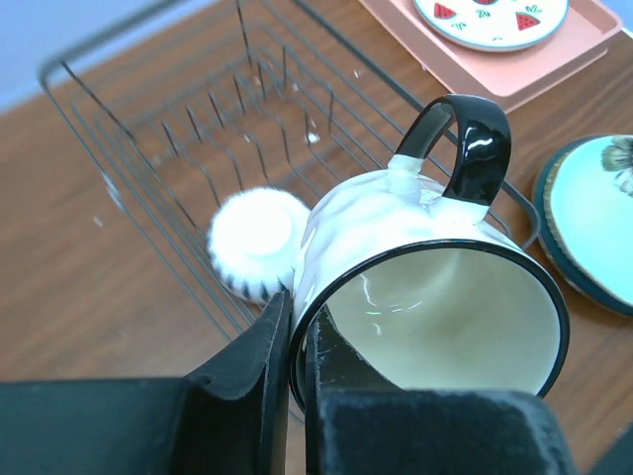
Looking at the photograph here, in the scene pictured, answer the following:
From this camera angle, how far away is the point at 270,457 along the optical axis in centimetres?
6.3

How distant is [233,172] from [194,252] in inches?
4.08

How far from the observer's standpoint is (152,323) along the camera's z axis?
15.17 inches

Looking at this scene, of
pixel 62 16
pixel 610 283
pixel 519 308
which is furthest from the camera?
pixel 62 16

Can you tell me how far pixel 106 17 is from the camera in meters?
0.47

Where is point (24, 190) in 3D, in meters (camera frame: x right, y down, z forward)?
(-0.339, -0.057, 0.432)

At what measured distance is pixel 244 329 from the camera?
38.6 cm

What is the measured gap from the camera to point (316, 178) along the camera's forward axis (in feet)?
1.46

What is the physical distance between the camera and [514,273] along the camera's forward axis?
12.9cm

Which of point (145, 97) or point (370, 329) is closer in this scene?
point (370, 329)

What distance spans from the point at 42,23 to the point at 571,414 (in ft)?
2.27

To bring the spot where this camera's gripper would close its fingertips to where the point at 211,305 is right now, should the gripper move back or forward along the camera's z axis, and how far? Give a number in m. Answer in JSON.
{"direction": "forward", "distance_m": 0.245}

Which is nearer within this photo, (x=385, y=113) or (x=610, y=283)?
(x=610, y=283)

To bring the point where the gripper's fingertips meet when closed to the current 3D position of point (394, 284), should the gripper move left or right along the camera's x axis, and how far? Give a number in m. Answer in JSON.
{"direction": "right", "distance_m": 0.040}

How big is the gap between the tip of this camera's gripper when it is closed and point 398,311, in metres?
0.05

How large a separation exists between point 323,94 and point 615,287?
0.38m

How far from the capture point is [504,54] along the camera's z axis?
1.607 feet

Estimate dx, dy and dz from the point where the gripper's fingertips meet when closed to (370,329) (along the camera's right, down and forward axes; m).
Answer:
(0.029, 0.014, 0.021)

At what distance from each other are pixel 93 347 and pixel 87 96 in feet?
1.02

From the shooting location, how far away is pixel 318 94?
486 millimetres

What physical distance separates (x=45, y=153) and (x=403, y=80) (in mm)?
444

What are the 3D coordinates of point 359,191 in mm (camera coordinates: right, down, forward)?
(14, -19, 148)

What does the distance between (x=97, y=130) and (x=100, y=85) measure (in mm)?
67

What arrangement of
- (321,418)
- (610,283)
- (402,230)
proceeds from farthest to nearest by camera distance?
1. (610,283)
2. (402,230)
3. (321,418)

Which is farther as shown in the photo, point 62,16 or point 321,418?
point 62,16

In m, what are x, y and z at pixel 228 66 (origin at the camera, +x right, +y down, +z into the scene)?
(-0.122, -0.225, 0.497)

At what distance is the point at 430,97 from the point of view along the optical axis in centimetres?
48.8
